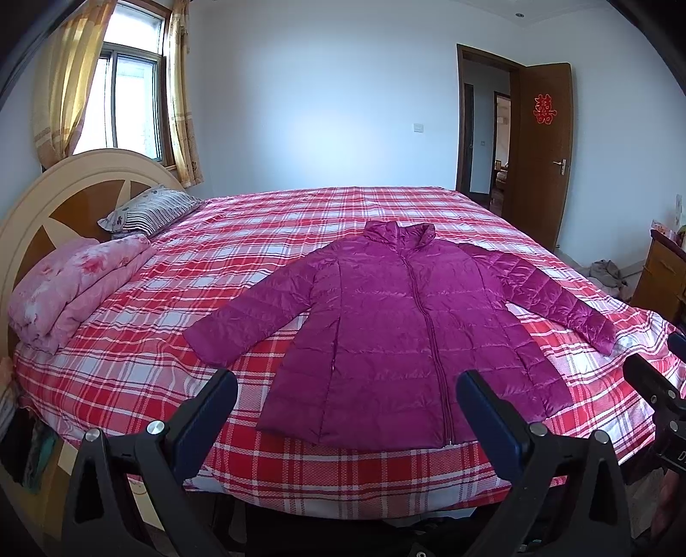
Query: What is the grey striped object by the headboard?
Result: A pillow
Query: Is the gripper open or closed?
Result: Open
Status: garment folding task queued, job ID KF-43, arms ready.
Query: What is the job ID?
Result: KF-43
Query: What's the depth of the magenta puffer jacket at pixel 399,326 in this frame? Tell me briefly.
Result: Maybe 40.5 cm.
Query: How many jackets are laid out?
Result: There is one jacket laid out.
